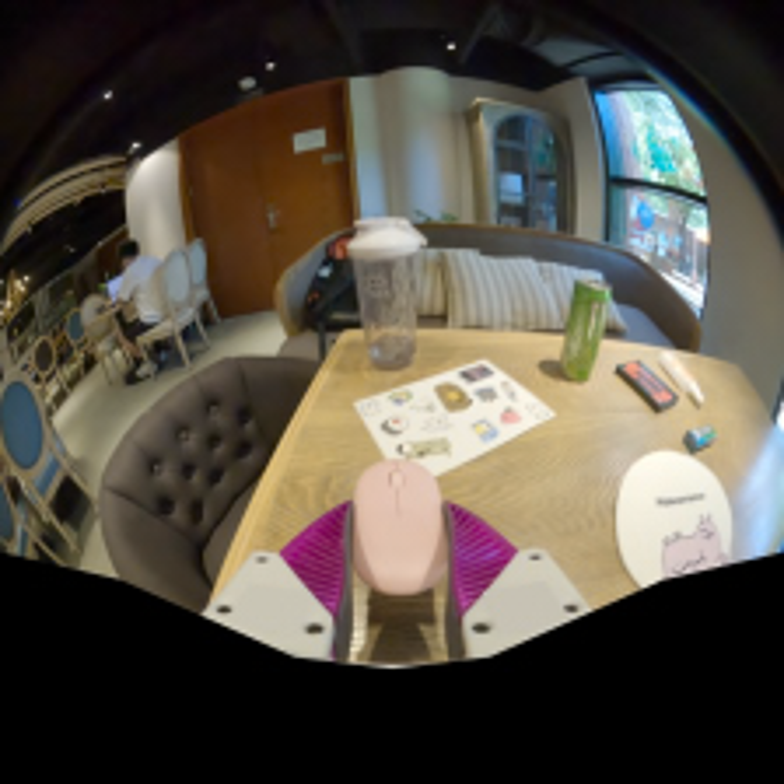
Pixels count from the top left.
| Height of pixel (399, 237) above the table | 0.194 m |
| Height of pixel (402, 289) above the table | 0.124 m |
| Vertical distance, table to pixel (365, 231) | 0.205 m |
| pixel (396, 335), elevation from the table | 0.059 m |
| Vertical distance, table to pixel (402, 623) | 0.000 m |
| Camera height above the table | 0.248 m |
